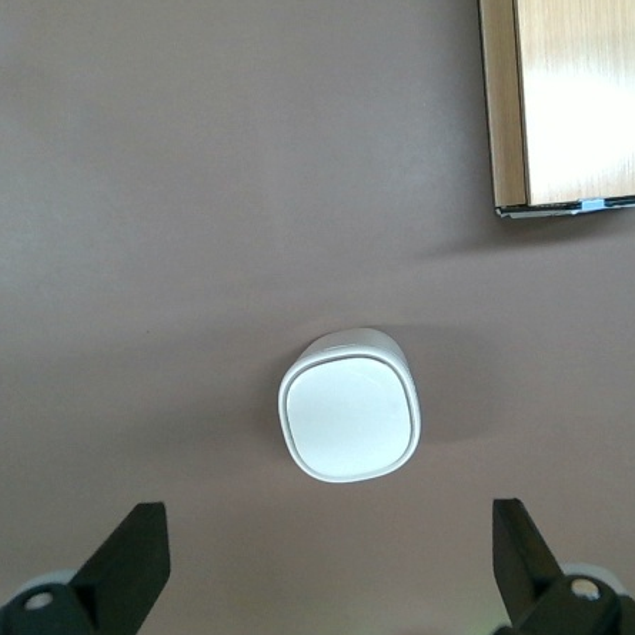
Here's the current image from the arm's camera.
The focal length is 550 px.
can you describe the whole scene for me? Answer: a white object with a rounded-square top sits near the middle of a plain greyish-brown surface. part of a light wood-grain object with a dark lower edge shows in the top right corner, with light glaring off it. two black gripper fingers poke in from the bottom left and bottom right.
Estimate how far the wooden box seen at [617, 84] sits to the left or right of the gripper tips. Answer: right by 0.214 m
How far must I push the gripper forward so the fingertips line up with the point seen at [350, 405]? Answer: 0.364 m
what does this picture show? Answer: a gripper's view of a smooth greyish-brown surface with a white rounded object on it and a wood-grain piece in the upper right corner.
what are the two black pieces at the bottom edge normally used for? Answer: gripping and picking things up
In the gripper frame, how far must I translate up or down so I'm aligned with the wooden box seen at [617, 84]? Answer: up by 0.198 m
